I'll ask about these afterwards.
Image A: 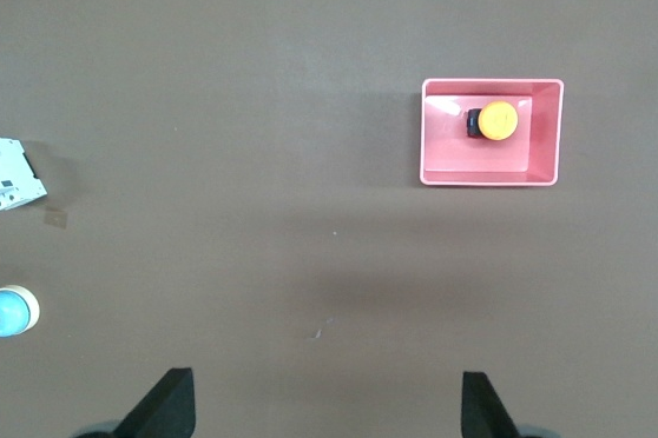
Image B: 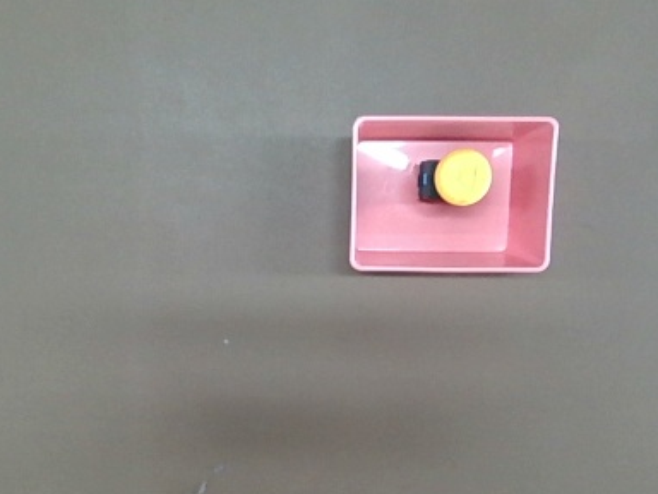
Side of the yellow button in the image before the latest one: right.
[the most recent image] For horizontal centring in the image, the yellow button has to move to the left.
